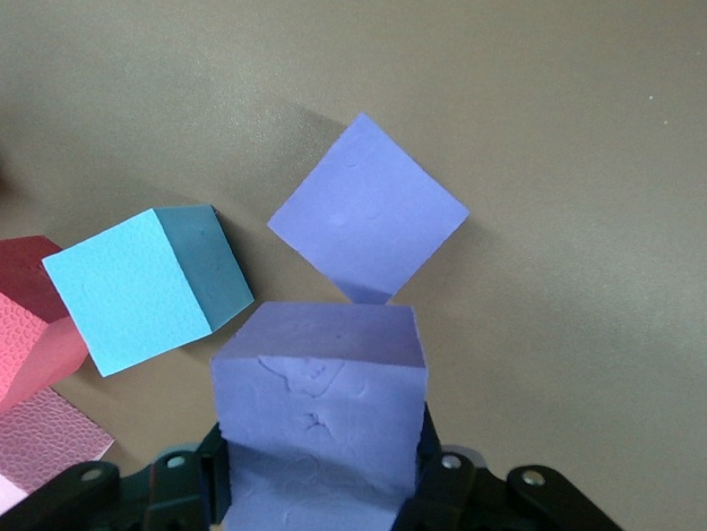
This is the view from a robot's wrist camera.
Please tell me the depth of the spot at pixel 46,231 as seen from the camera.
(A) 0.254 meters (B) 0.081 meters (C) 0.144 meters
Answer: (A)
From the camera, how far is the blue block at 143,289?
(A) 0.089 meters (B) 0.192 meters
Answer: (B)
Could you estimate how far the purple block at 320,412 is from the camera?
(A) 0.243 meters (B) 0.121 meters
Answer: (B)
